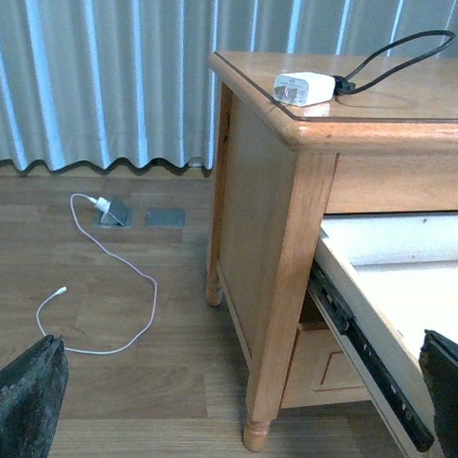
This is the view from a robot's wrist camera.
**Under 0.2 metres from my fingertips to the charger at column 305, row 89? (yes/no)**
No.

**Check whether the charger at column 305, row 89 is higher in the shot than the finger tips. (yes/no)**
Yes.

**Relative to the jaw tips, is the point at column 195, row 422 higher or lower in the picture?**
Lower.

